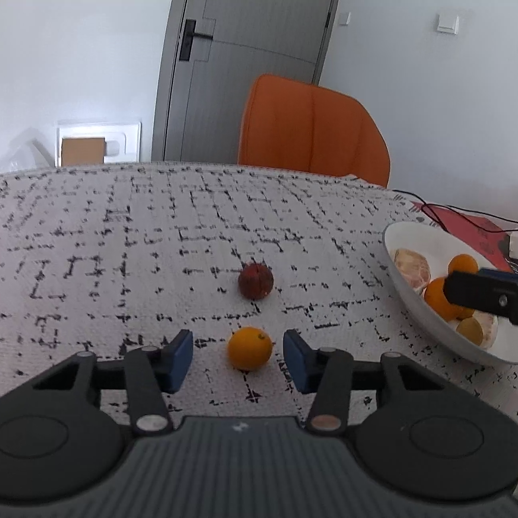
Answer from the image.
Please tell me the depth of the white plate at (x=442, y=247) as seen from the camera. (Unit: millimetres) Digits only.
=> 294
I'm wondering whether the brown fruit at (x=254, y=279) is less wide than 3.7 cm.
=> Yes.
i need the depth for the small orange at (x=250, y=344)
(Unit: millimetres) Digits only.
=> 157
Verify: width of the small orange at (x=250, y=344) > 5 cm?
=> No.
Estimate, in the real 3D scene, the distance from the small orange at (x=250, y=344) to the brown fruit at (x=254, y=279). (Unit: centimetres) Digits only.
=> 5
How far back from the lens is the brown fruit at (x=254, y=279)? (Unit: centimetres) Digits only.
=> 20
